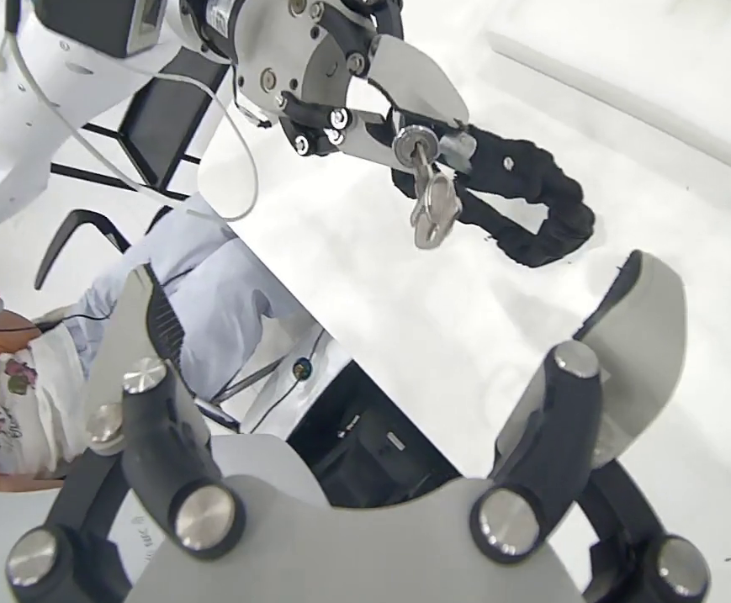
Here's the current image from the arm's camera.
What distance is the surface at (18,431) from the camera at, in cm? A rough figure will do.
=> The depth is 73 cm.
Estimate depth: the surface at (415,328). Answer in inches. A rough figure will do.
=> I'd estimate 18 in.
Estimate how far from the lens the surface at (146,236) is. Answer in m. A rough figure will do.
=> That's 0.82 m.
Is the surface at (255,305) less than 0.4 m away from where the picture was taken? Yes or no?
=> no
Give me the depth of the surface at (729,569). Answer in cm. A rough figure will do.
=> Depth: 31 cm.
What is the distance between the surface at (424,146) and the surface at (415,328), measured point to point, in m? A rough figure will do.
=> Roughly 0.32 m in a straight line.
